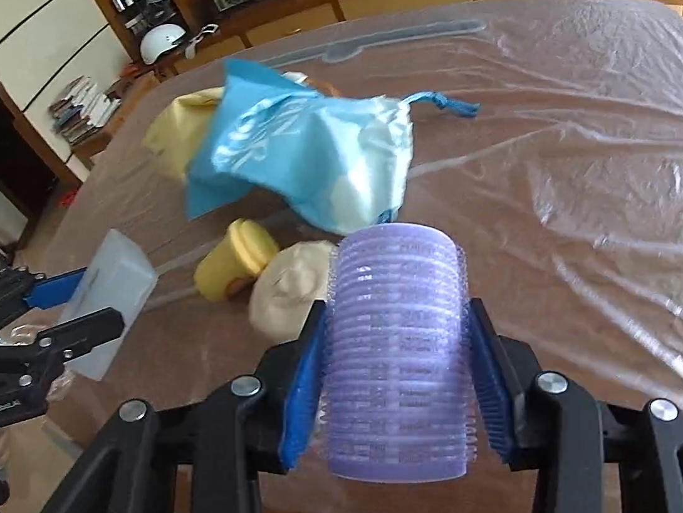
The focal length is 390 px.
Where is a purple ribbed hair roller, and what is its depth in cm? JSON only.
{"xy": [398, 349], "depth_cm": 8.7}
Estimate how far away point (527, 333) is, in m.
0.143
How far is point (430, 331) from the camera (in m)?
0.090
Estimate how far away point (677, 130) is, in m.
0.182
